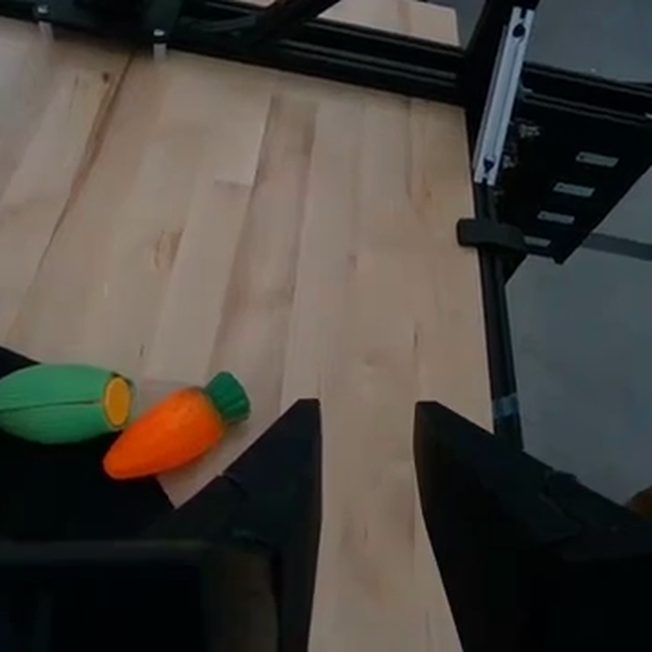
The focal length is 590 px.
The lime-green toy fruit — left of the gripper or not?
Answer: Yes.
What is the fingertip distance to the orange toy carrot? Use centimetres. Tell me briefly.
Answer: About 25.2 cm straight-line.
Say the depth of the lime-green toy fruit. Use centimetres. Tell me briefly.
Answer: It's 32.1 cm away.
